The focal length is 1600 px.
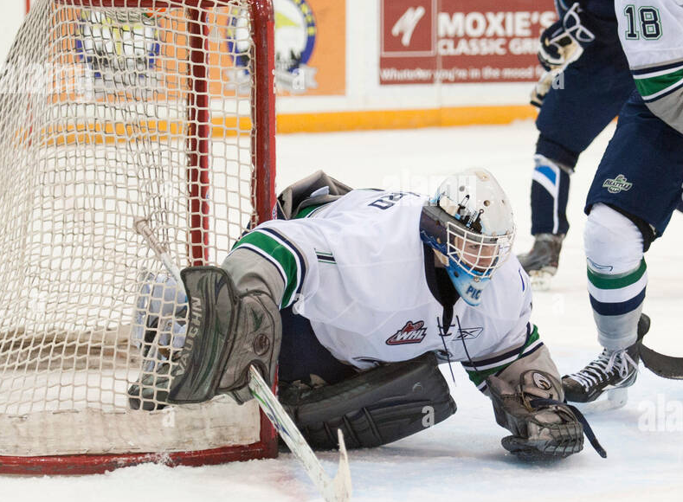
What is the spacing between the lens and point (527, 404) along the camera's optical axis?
3057mm

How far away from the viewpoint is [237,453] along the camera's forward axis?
121 inches

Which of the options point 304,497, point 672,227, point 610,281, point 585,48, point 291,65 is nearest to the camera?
point 304,497

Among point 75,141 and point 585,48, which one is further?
point 585,48

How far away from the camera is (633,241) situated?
3.40 m

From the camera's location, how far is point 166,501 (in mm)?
2815

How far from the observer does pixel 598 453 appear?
10.4 ft

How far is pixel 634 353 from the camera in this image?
3.55 metres

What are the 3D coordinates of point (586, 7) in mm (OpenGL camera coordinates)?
(761, 757, -4918)

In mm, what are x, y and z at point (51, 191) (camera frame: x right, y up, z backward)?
(-583, 120, -3249)

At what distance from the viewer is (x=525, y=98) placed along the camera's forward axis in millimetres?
8815

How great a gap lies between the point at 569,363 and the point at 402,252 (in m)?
1.13

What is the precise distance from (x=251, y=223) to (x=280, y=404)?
0.43 meters

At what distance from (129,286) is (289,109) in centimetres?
524

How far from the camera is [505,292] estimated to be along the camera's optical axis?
3.03m

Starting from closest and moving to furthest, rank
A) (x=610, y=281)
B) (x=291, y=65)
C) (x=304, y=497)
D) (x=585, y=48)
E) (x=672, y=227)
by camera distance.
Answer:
(x=304, y=497)
(x=610, y=281)
(x=585, y=48)
(x=672, y=227)
(x=291, y=65)

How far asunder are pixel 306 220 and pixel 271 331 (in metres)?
0.31

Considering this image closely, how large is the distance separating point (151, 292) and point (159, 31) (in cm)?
56

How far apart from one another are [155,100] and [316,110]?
207 inches

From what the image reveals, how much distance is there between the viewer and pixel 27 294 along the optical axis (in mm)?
3230

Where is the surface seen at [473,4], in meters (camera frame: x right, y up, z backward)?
(0.71, 1.33, -8.57)

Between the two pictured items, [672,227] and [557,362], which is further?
[672,227]

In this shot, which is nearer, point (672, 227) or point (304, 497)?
point (304, 497)
